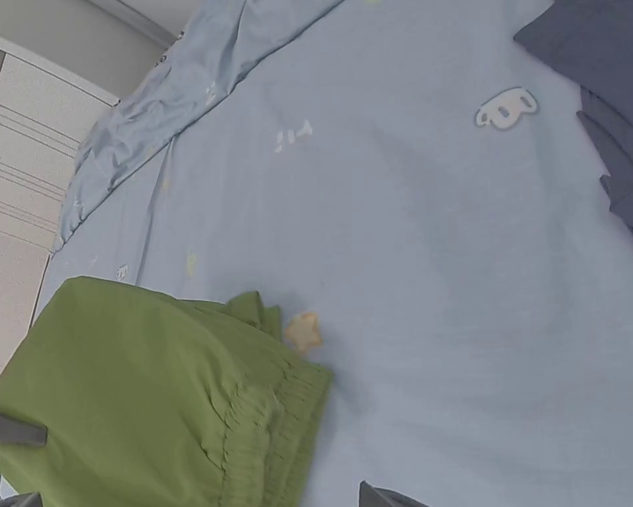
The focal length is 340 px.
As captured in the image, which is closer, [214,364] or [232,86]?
[214,364]

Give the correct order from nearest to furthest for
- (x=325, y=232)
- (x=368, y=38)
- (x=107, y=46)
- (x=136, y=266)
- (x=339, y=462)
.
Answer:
1. (x=339, y=462)
2. (x=325, y=232)
3. (x=368, y=38)
4. (x=136, y=266)
5. (x=107, y=46)

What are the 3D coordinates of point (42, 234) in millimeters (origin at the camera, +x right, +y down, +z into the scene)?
(-1794, -217, 1838)

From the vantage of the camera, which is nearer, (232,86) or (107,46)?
(232,86)

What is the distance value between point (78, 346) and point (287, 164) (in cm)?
29.1

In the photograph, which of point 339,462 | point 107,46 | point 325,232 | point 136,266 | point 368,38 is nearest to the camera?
point 339,462

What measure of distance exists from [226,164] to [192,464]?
39.6 centimetres

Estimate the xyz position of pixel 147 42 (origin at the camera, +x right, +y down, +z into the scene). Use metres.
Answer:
(-0.691, -1.024, 1.387)

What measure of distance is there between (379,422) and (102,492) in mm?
202

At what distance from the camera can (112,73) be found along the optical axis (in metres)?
1.156

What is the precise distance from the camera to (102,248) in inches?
27.37

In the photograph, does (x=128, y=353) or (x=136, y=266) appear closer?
(x=128, y=353)

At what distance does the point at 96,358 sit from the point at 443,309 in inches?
10.44

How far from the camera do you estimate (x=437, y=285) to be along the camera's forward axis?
0.803ft

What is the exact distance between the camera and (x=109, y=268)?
620mm

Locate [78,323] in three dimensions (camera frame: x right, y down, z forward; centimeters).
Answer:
(-20.4, 5.5, 24.5)

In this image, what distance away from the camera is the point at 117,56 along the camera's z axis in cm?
121.0

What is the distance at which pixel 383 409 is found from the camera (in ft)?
0.735

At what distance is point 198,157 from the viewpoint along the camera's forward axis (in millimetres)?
552

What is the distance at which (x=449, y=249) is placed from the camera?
9.89 inches

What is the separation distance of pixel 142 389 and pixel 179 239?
11.54 inches

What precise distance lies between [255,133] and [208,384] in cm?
35.6

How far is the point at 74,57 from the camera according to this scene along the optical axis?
40.42 inches
